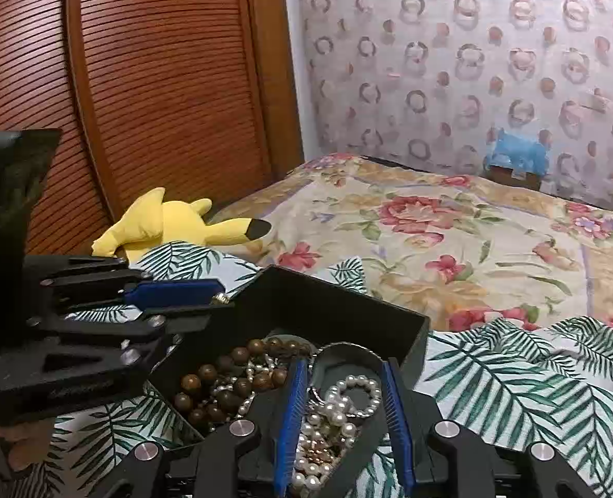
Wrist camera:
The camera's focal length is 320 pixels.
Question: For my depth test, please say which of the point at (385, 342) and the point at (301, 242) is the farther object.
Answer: point at (301, 242)

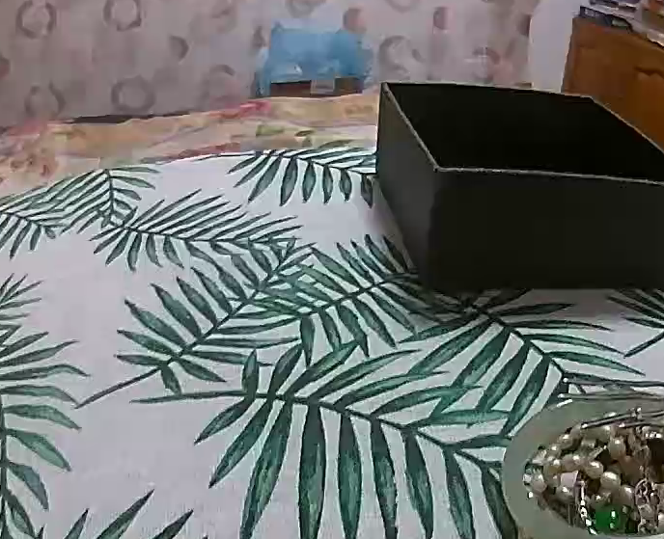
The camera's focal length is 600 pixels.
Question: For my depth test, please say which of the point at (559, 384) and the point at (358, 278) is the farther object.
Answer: point at (358, 278)

